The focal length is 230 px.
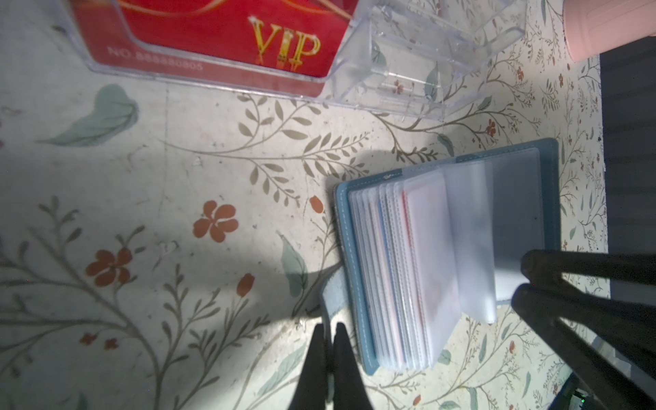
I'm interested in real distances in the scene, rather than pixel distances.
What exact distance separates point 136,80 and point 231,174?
44 mm

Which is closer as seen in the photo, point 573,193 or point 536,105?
point 536,105

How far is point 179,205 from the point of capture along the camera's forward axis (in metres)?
0.091

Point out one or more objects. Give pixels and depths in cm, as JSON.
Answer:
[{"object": "red VIP card", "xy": [231, 38], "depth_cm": 8.3}]

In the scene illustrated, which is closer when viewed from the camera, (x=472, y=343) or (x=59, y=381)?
(x=59, y=381)

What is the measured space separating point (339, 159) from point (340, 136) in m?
0.012

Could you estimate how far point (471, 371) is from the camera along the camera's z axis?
0.197 meters

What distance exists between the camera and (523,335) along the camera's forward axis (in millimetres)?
250

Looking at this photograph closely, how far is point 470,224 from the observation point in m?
0.139

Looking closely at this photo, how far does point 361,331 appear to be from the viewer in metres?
0.127

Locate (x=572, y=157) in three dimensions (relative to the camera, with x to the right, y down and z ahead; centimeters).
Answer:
(35.5, -6.5, 33.5)

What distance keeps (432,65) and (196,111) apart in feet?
0.542

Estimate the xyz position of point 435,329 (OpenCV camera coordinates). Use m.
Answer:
(0.057, 0.062, 0.123)

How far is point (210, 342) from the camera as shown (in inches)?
3.78

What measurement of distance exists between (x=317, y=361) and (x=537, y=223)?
0.546 ft

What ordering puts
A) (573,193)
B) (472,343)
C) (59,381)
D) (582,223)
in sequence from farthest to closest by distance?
1. (582,223)
2. (573,193)
3. (472,343)
4. (59,381)

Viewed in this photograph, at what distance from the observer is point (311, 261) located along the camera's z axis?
0.394 feet

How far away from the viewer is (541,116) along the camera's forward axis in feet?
0.909
